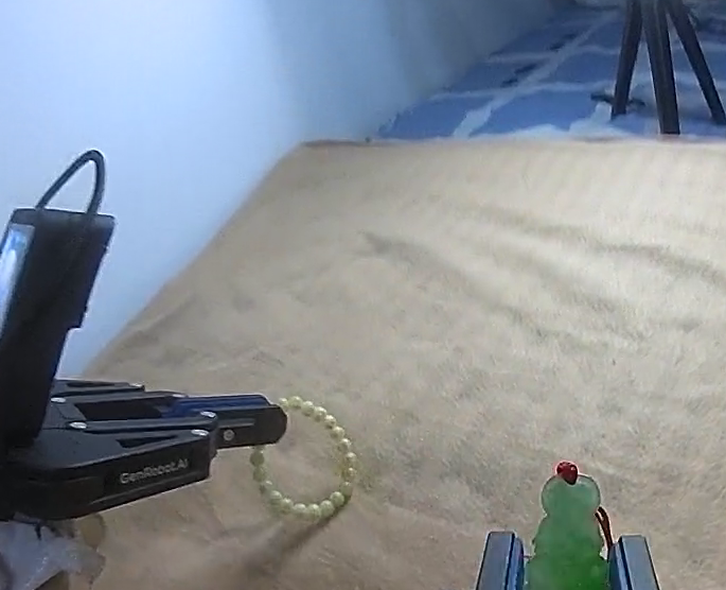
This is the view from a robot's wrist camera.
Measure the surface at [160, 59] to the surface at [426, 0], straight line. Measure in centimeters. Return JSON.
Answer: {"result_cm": 43.2}
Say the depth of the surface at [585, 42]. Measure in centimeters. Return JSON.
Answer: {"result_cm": 88.5}
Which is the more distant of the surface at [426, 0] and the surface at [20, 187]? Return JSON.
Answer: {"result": "surface at [426, 0]"}
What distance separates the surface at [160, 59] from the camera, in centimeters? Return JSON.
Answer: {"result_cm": 61.6}
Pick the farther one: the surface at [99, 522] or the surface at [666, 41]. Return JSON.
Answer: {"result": "surface at [666, 41]"}
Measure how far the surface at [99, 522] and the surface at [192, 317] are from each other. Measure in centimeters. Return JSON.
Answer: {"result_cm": 32.6}
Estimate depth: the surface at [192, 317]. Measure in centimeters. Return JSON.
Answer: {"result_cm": 56.1}
